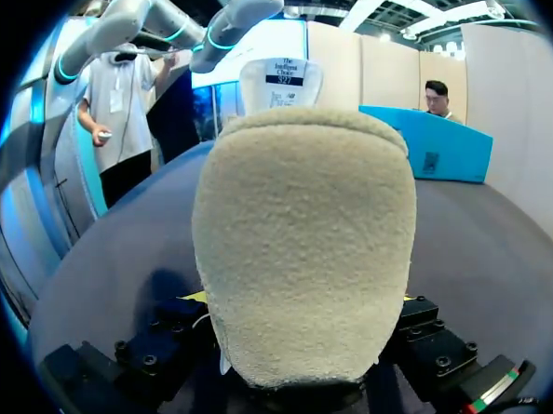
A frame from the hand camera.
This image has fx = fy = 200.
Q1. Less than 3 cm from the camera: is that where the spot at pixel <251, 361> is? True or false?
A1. false

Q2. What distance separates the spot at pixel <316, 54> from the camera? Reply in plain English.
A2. The camera sees the spot at pixel <316, 54> at a depth of 148 cm.

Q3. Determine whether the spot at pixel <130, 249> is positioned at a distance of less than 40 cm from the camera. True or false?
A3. true

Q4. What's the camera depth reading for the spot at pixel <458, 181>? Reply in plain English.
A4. From the look of it, the spot at pixel <458, 181> is 32 cm from the camera.

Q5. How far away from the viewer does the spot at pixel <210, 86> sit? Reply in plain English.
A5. The depth of the spot at pixel <210, 86> is 163 cm.

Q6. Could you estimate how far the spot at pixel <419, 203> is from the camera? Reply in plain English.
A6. Looking through the camera, the spot at pixel <419, 203> is about 24 cm away.

